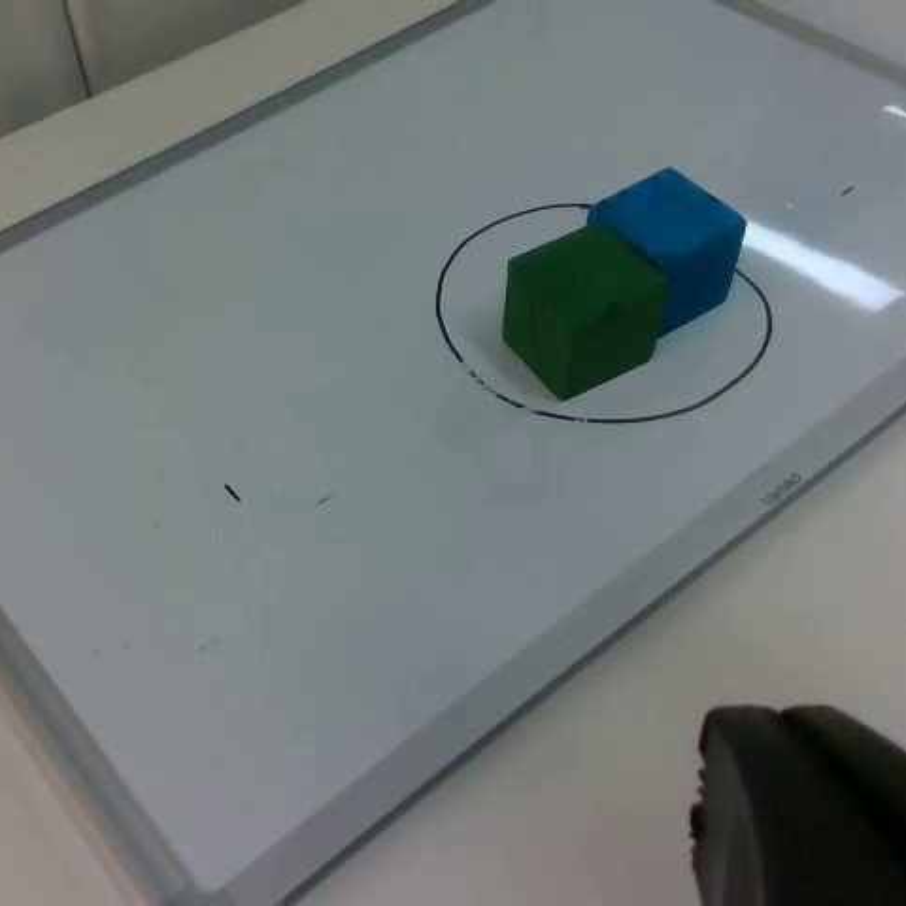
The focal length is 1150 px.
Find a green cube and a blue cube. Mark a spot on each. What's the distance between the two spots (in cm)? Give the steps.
Green cube: pixel (586, 301), depth: about 49.2 cm
Blue cube: pixel (665, 216), depth: about 52.1 cm
Gap across the image: about 5.9 cm
Depth gap = 52.1 - 49.2 = 2.9 cm
Total distance = sqrt(gap across the image^2 + depth gap^2) = sqrt(5.9^2 + 2.9^2) = 6.6 cm
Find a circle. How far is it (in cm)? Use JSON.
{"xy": [706, 357], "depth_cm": 53.5}
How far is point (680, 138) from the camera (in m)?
0.65
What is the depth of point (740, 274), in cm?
57.0
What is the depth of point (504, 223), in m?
0.61
